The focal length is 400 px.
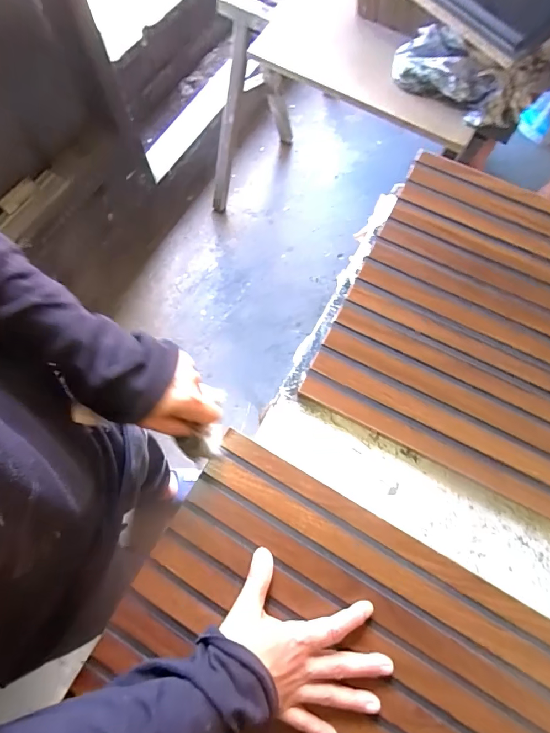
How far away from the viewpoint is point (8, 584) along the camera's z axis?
250 millimetres

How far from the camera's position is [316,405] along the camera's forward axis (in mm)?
445

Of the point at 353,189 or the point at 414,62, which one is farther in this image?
the point at 353,189

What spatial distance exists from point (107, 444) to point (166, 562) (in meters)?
0.147

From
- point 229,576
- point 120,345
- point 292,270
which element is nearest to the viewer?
point 120,345

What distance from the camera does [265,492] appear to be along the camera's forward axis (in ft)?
1.336

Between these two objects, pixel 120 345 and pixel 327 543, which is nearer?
pixel 120 345

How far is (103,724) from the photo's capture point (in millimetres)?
250

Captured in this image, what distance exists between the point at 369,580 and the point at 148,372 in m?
0.287

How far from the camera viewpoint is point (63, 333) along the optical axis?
321 mm

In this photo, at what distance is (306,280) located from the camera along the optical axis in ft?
4.710

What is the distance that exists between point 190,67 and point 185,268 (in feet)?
3.757

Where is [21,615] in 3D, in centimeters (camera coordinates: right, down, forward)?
(-18.0, 17.7, 27.6)

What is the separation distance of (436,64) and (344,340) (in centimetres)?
83.3

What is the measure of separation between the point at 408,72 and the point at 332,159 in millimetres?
686

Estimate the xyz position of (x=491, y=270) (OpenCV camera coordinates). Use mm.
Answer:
(267, -119, 502)

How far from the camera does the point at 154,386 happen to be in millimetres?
347

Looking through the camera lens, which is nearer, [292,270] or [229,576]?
[229,576]

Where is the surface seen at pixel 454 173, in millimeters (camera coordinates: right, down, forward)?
(237, -256, 535)

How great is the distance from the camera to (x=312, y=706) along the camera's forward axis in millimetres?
349

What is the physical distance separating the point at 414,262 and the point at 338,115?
148.9 cm

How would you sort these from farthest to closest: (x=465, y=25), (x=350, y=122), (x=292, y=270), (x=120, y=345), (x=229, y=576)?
(x=350, y=122) > (x=292, y=270) > (x=465, y=25) > (x=229, y=576) > (x=120, y=345)

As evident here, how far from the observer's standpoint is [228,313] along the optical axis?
1368 millimetres
